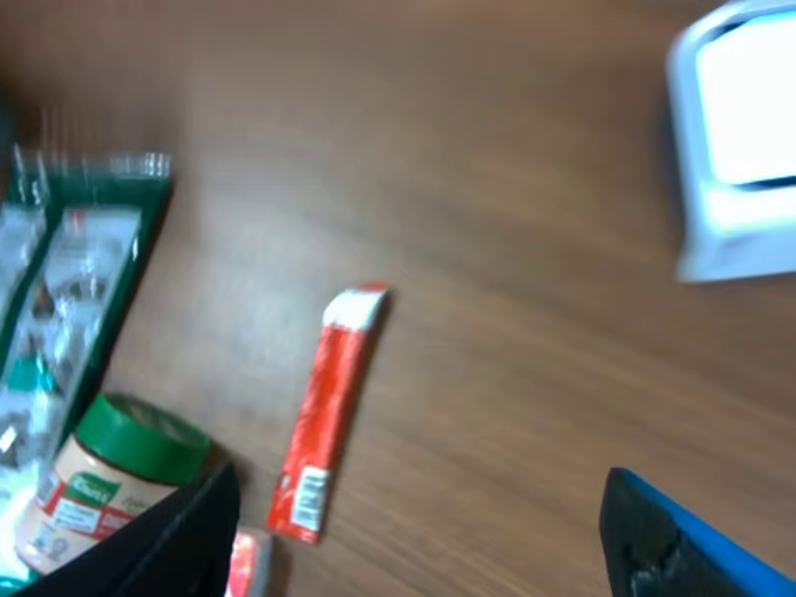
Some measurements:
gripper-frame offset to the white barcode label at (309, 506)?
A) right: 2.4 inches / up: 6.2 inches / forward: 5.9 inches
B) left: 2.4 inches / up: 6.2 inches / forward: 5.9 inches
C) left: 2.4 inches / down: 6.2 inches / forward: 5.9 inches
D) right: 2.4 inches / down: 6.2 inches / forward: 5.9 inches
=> C)
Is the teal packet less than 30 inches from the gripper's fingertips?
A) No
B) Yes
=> B)
